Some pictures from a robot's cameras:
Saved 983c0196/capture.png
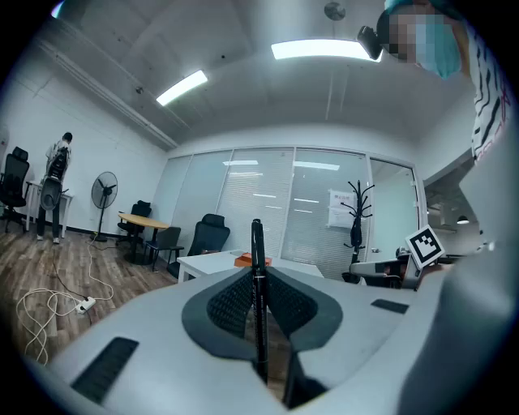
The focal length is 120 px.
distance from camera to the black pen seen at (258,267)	10 centimetres
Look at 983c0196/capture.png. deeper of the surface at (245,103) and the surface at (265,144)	the surface at (245,103)
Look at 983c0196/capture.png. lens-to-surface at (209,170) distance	216 centimetres
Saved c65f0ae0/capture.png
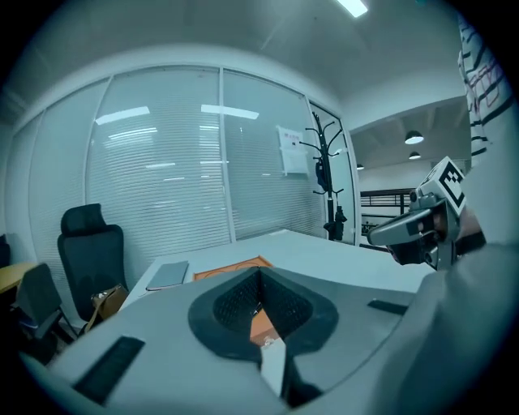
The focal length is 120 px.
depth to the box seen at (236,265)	40 centimetres
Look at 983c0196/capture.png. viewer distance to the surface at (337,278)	122 centimetres
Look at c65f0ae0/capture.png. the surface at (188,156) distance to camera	73 centimetres
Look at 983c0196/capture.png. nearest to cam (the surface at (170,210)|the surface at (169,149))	the surface at (170,210)
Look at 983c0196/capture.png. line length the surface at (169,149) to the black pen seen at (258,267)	410 centimetres
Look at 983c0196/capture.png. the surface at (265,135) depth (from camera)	200 centimetres
